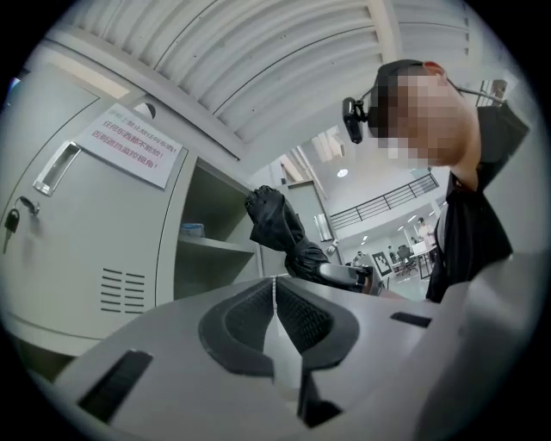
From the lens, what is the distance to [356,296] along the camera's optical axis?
6.6 centimetres

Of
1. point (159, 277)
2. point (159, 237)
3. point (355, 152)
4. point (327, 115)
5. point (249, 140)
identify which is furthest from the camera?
point (355, 152)

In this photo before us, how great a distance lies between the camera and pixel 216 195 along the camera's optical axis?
47.7 cm

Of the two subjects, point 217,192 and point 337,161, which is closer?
point 217,192

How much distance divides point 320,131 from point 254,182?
0.911 metres

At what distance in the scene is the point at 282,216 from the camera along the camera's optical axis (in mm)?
228

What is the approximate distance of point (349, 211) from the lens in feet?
19.050

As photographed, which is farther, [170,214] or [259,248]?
[259,248]

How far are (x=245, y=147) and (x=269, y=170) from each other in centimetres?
75.9

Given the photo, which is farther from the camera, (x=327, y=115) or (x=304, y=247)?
(x=327, y=115)

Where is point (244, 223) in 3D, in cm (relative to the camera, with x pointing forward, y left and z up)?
(56.1, 13.3, -2.2)

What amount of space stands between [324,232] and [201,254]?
41.3 cm

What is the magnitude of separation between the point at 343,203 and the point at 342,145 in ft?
9.410

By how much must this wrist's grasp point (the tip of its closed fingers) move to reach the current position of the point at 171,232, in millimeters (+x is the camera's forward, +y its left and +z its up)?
(96, 203, 26)

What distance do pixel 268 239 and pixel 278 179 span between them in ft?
7.068

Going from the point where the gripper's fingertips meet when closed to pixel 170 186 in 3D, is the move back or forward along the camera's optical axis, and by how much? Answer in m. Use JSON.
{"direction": "forward", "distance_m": 0.120}

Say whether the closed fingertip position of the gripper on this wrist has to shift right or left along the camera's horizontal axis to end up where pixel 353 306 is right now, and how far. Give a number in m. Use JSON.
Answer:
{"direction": "right", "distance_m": 0.036}

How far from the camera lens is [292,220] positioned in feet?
0.797

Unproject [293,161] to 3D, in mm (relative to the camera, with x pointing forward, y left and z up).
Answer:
(3935, -576, 1831)

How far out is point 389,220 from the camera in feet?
15.866

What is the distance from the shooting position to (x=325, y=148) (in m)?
3.997

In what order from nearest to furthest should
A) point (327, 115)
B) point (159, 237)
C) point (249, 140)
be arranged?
1. point (159, 237)
2. point (327, 115)
3. point (249, 140)

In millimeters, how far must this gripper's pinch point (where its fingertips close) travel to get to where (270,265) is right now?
304

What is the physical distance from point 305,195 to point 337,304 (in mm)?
447

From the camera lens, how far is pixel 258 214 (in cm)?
24.7

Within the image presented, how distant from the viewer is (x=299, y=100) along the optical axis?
0.991 m

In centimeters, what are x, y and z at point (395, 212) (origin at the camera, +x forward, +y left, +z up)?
(472.7, -556.2, 29.1)
